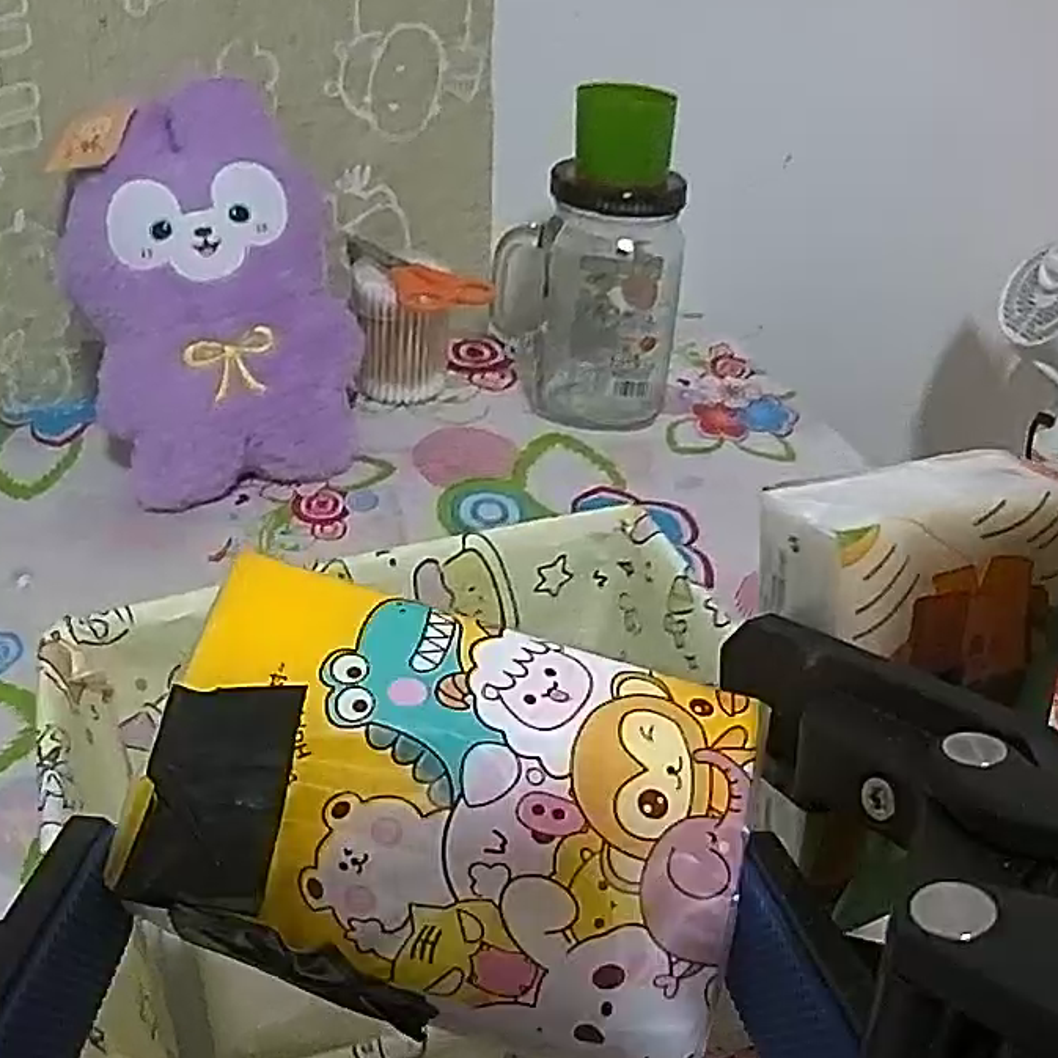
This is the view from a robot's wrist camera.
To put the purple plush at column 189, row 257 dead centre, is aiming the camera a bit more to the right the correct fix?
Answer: no
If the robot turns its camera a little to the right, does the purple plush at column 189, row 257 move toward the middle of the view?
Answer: no
